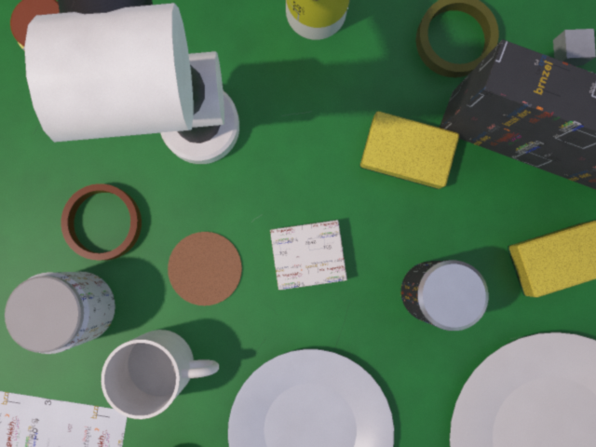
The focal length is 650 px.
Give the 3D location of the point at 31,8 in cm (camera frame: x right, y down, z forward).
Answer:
(-28.5, -22.9, 68.1)

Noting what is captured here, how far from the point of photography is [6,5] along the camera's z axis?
31.73 inches

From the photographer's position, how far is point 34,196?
31.13 inches

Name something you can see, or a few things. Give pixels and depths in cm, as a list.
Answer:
- cube (575, 47): 78.2 cm
- jar (59, 311): 65.5 cm
- mug (150, 373): 77.5 cm

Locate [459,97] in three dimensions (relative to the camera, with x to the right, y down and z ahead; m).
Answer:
(0.183, -0.143, 0.741)

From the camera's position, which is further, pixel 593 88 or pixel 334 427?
pixel 334 427

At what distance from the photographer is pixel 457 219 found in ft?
2.623

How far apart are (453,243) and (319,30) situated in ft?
1.000

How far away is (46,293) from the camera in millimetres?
656

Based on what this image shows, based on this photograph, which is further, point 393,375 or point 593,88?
point 393,375

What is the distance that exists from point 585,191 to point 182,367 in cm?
52.7

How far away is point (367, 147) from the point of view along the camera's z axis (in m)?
0.772

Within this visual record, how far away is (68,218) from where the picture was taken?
30.25 inches

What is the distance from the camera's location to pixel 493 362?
0.773 m

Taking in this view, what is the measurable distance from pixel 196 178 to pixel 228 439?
315mm

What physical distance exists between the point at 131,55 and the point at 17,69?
1.783 feet

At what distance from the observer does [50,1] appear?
68.2 centimetres
